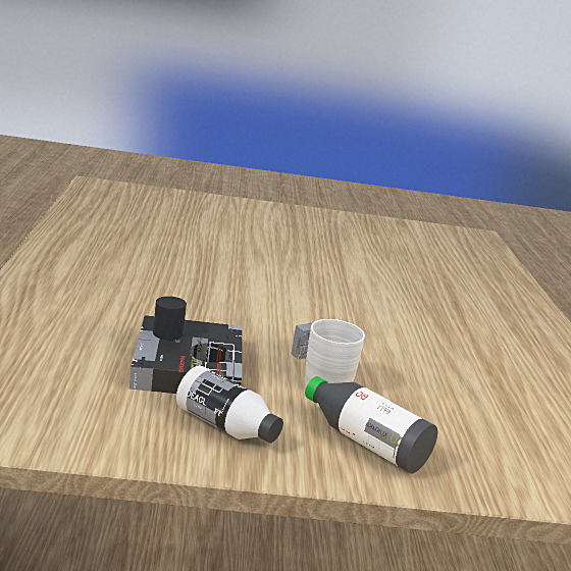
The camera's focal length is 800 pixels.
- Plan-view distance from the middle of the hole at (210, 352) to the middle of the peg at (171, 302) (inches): 2.8
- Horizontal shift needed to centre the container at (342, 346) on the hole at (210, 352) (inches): 6.2
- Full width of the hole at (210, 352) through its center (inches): 2.0
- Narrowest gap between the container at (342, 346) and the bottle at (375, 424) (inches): 0.8
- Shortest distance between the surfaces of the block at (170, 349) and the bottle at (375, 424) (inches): 3.1
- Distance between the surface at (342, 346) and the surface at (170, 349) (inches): 8.5
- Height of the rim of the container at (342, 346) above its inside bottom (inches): 3.0
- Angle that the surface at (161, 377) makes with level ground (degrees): 90
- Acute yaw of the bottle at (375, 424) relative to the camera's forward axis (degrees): 52
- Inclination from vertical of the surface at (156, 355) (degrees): 90
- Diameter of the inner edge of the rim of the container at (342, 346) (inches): 2.6
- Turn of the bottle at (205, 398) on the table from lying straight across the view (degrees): 35
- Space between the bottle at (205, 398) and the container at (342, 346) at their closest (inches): 4.5
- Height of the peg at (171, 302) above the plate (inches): 1.8
